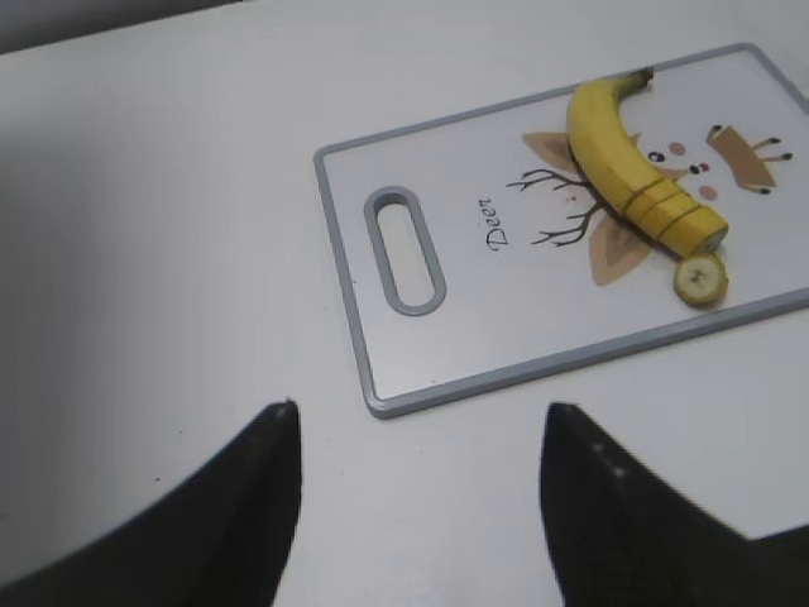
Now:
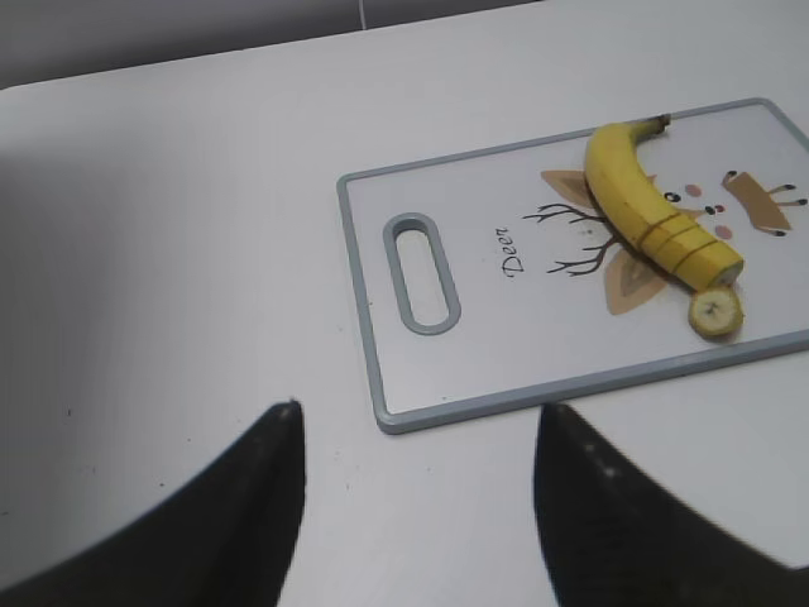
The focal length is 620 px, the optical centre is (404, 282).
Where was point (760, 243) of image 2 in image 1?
[745, 202]
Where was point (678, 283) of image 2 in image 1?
[663, 250]
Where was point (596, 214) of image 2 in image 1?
[579, 179]
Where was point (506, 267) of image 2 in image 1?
[490, 240]
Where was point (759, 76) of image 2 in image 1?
[744, 20]
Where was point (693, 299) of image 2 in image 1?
[678, 266]
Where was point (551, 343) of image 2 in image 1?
[538, 317]
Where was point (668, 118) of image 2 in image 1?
[651, 71]
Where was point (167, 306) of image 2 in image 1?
[147, 297]
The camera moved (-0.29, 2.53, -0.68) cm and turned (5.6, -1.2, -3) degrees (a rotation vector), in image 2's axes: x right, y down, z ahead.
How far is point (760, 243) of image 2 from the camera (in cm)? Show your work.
In image 1: (745, 202)
Lens distortion: small
With the camera's turn undone = (745, 202) rotated by (-5.6, 1.2, 3) degrees = (762, 281)
Parallax in y = 281 − 243 = 38 px
Pixels from centre = 281 − 282 = -1 px
Depth = (focal length × move down − pixels from centre × move ahead) ÷ parallax = (620 × 2.53 − (-1) × (-0.68)) ÷ 38 = (1568.6 − 0.68) ÷ 38 = 1567.92 ÷ 38 = 41.3 cm
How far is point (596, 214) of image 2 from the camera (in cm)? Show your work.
In image 1: (579, 179)
Lens distortion: small
With the camera's turn undone = (579, 179) rotated by (-5.6, 1.2, 3) degrees = (595, 250)
Parallax in y = 250 − 214 = 36 px
Pixels from centre = 250 − 282 = -32 px
Depth = (focal length × move down − pixels from centre × move ahead) ÷ parallax = (620 × 2.53 − (-32) × (-0.68)) ÷ 36 = (1568.6 − 21.76) ÷ 36 = 1546.84 ÷ 36 = 43.0 cm
